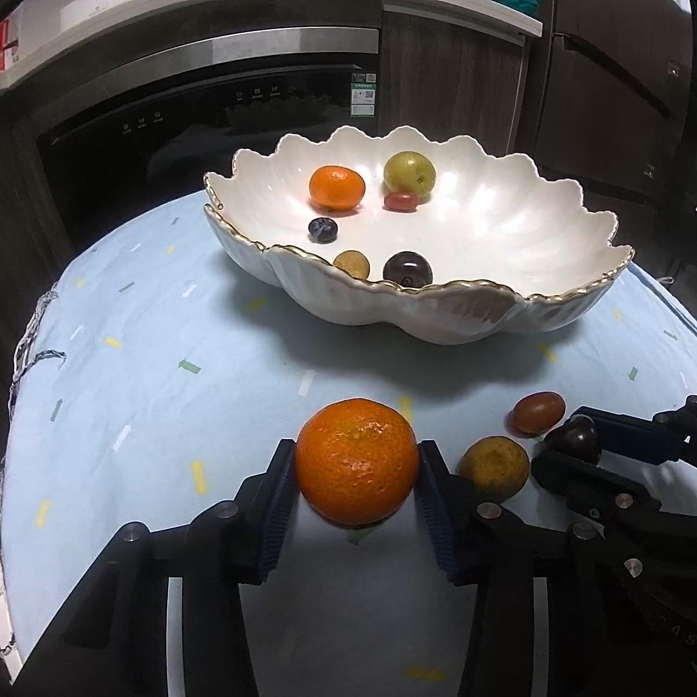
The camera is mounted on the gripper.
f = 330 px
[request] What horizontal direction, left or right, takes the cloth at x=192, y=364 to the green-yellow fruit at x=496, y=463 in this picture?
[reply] right
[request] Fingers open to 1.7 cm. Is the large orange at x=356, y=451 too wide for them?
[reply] yes
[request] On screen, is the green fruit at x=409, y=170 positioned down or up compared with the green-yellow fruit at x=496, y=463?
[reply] up
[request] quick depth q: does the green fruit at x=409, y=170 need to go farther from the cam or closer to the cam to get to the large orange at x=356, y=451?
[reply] closer
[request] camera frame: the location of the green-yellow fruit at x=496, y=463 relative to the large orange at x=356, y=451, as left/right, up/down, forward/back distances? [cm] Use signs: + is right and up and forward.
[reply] [5.1, -0.9, 0.9]
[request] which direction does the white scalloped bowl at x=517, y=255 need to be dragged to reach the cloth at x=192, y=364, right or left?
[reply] left
